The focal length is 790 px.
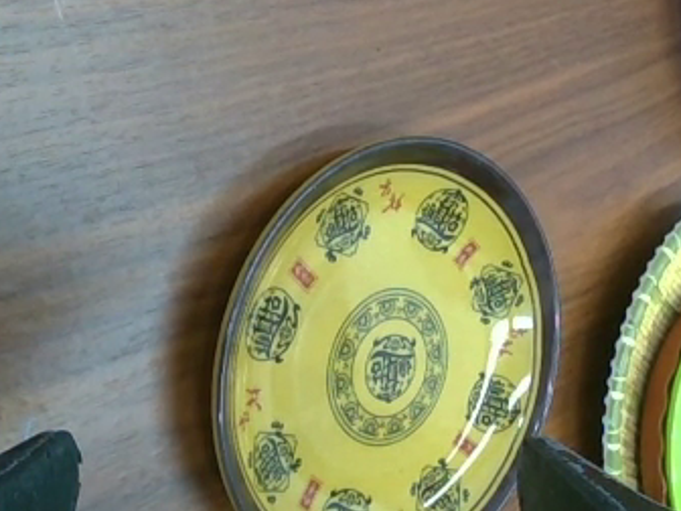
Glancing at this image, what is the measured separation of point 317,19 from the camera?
0.804 ft

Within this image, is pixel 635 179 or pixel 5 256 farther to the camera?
pixel 635 179

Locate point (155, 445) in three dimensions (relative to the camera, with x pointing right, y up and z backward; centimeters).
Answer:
(-5.3, -5.4, -22.1)

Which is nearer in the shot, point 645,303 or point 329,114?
point 329,114

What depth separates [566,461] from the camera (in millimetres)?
122

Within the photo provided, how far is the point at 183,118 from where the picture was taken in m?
0.220

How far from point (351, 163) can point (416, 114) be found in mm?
48

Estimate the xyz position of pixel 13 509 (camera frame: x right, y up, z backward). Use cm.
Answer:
(-4.9, -3.8, -11.4)

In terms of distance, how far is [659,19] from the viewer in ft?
1.182

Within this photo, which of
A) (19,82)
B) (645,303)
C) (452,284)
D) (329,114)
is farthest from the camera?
(645,303)

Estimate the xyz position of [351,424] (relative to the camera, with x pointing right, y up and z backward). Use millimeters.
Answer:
(4, -57, -262)

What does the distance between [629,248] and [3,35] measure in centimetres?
27.7

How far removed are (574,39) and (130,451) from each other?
233mm

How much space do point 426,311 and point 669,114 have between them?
17.7cm

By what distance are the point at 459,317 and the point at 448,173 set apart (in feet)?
0.175

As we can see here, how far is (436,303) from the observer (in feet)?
0.920

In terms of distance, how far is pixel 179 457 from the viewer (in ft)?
0.743

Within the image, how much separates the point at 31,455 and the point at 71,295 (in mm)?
85

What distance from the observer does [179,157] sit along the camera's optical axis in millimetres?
220

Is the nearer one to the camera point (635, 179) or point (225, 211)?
point (225, 211)

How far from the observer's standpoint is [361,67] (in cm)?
25.7

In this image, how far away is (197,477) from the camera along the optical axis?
231mm

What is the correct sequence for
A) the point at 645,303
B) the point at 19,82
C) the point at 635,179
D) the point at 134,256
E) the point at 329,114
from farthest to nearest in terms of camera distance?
1. the point at 635,179
2. the point at 645,303
3. the point at 329,114
4. the point at 134,256
5. the point at 19,82
